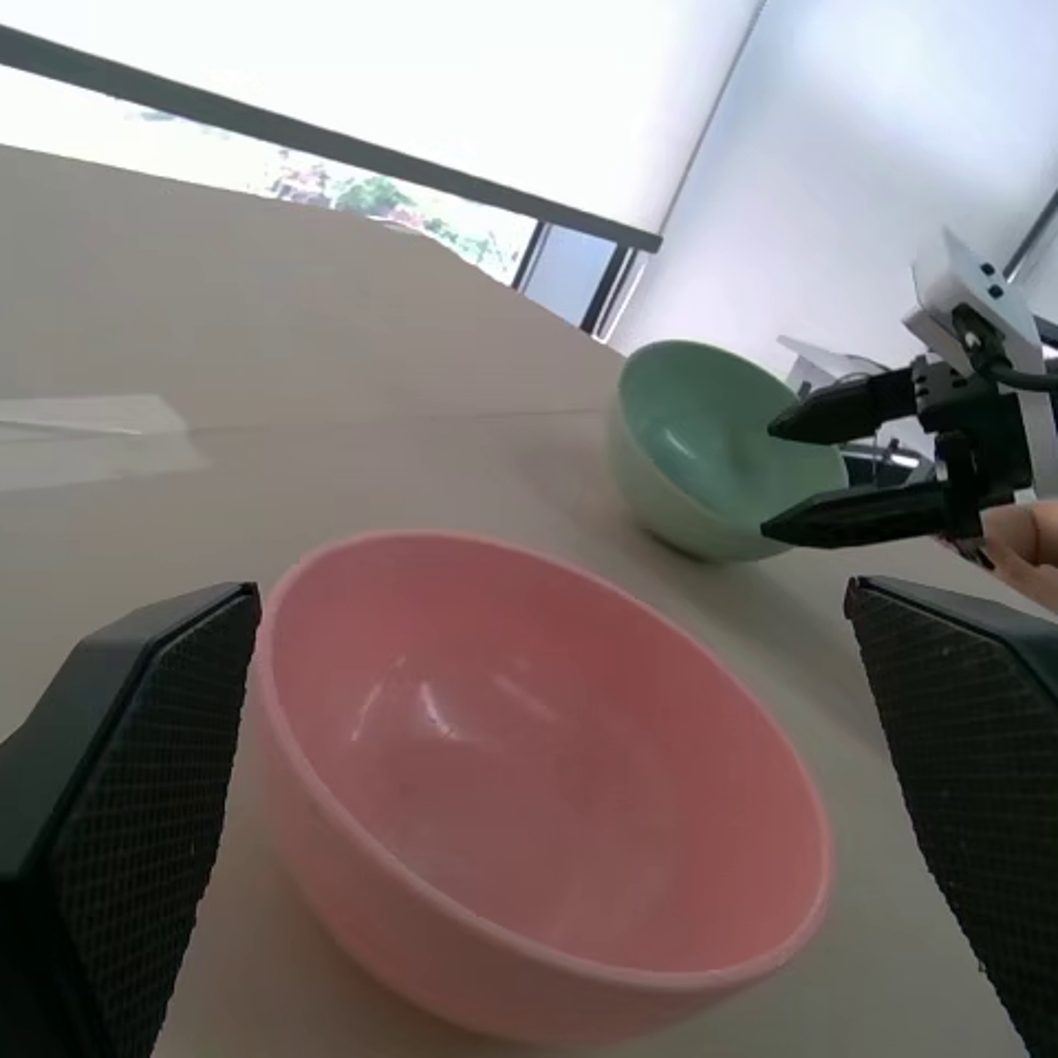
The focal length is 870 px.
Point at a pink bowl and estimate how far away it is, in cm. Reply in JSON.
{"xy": [543, 816], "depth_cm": 24.4}
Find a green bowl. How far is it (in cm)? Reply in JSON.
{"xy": [704, 474], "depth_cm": 49.5}
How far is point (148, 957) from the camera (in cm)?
7.0
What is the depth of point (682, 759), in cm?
24.7
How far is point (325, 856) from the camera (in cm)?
15.4
